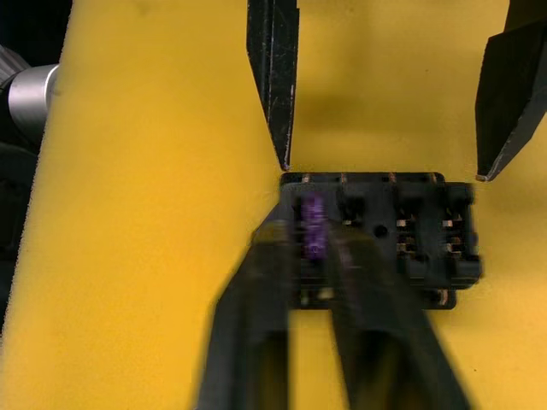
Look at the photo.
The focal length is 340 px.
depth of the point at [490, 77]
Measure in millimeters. Looks like 114 millimeters.
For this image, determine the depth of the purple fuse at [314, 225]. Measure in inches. The purple fuse at [314, 225] sits about 4.5 inches away.
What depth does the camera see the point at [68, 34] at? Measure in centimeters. That's 15.3 centimeters.
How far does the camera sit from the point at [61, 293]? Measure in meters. 0.124 meters, roughly.
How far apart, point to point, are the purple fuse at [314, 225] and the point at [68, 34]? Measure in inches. I get 5.7 inches.
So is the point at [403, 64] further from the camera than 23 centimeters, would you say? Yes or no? No.
